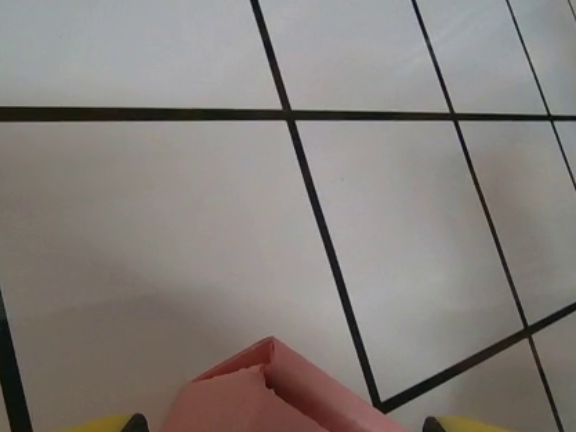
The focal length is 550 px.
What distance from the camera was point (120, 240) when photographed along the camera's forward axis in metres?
0.14

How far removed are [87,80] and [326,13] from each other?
0.354 feet

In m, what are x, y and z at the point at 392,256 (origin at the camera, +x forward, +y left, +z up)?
(0.195, -0.037, -0.014)

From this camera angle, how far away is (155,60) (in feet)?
0.52

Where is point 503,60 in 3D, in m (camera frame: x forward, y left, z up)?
(0.300, -0.116, 0.084)

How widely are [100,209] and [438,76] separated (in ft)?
0.58

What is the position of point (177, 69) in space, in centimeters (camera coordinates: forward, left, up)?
(16.2, 3.3, 4.3)

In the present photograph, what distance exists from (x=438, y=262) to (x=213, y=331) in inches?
4.09

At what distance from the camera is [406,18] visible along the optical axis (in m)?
0.25

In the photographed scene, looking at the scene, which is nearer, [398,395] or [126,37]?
[126,37]

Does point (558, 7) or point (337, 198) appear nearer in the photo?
point (337, 198)

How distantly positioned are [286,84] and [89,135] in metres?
0.07

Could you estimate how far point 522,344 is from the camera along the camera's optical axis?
229 millimetres

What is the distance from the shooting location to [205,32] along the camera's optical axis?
17.3 centimetres

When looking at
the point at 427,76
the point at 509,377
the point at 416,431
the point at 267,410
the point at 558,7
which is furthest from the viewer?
the point at 558,7

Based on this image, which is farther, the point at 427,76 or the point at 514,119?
the point at 514,119

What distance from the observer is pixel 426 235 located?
0.21 m

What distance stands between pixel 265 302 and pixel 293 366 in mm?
53

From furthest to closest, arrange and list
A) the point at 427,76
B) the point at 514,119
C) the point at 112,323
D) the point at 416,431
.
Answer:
1. the point at 514,119
2. the point at 427,76
3. the point at 416,431
4. the point at 112,323

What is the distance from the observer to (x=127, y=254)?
0.14 metres

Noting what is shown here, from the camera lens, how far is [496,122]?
274mm

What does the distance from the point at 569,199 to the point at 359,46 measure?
15.8 cm

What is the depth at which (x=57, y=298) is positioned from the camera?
0.12 meters
